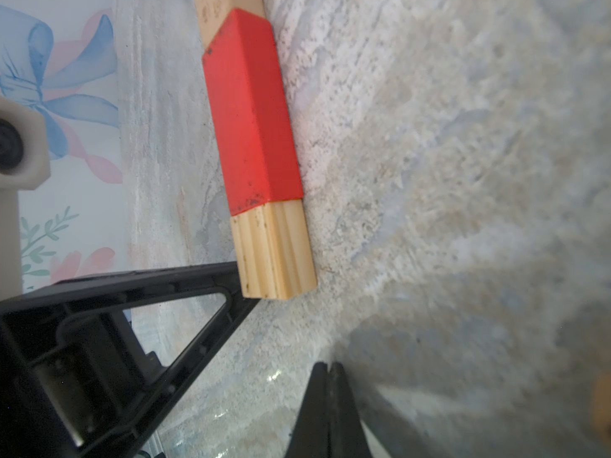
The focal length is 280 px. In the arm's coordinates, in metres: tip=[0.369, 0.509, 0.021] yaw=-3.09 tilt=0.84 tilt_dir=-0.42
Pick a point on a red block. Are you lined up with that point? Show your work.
Red block: pixel (239, 59)
Going straight down, the gripper lands at: (339, 374)
Error right in the picture ≈ -0.029 m
Error up in the picture ≈ 0.099 m
Picture right, in the arm's axes = (cos(yaw), sin(yaw)) = (cos(-3.09), sin(-3.09)) = (-0.999, -0.052)
Picture up, in the arm's axes = (-sin(yaw), cos(yaw)) = (0.052, -0.999)
Move = error right * picture right + error up * picture up = -0.029 * (-0.999, -0.052) + 0.099 * (0.052, -0.999) = (0.034, -0.097) m
Target = tip + move = (0.369, 0.509) + (0.034, -0.097) = (0.403, 0.412) m
Length of the move = sqrt(0.034^2 + (-0.097)^2) = 0.103 m
Lined up (within 0.02 m)? 0.103 >= 0.02, so no
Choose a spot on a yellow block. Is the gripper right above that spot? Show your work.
Yellow block: pixel (270, 229)
Going straight down, the gripper lands at: (339, 374)
Error right in the picture ≈ -0.017 m
Error up in the picture ≈ 0.047 m
Picture right, in the arm's axes = (cos(yaw), sin(yaw)) = (cos(-3.09), sin(-3.09)) = (-0.999, -0.052)
Picture up, in the arm's axes = (-sin(yaw), cos(yaw)) = (0.052, -0.999)
Move = error right * picture right + error up * picture up = -0.017 * (-0.999, -0.052) + 0.047 * (0.052, -0.999) = (0.019, -0.046) m
Target = tip + move = (0.369, 0.509) + (0.019, -0.046) = (0.388, 0.463) m
Length of the move = sqrt(0.019^2 + (-0.046)^2) = 0.050 m
Lined up (within 0.02 m)? 0.050 >= 0.02, so no
